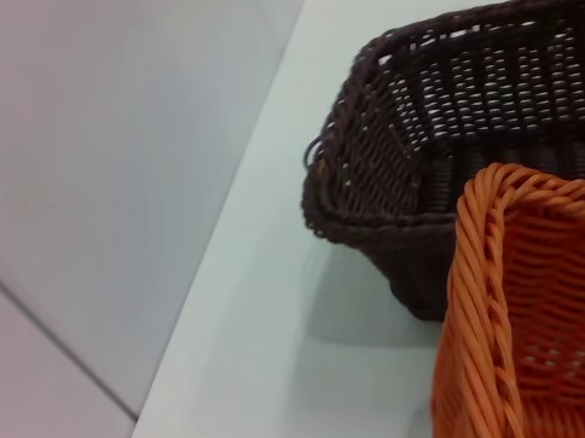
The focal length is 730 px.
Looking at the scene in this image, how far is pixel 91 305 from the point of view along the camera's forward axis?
54.9 cm

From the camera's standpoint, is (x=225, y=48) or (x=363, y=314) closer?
(x=363, y=314)

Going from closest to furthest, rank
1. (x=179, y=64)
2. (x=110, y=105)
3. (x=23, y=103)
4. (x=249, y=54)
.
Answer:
1. (x=23, y=103)
2. (x=110, y=105)
3. (x=179, y=64)
4. (x=249, y=54)

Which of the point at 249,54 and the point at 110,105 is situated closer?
the point at 110,105

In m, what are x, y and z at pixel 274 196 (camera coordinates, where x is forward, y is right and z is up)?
(0.737, -0.018, 0.023)

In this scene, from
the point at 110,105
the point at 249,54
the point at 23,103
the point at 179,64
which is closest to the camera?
the point at 23,103

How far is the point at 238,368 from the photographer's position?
595 millimetres

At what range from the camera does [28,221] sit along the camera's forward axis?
1.650 feet

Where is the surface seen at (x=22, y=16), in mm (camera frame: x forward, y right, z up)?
(517, -183, 138)

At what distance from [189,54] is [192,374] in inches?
12.14

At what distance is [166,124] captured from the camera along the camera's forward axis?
0.673m

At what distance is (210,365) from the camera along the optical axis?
1.998 ft

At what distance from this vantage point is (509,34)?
0.602 metres

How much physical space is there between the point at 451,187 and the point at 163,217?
0.830ft

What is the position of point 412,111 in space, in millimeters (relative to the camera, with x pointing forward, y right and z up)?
(650, 106, 95)

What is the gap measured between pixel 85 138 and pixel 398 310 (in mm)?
273

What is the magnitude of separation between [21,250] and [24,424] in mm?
112

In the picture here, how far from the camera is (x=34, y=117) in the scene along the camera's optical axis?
0.518m

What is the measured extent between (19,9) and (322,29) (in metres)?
0.485

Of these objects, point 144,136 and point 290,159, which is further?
point 290,159

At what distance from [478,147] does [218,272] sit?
0.859ft

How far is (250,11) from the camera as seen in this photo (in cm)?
85.9

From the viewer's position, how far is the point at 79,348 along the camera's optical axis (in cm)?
53.3
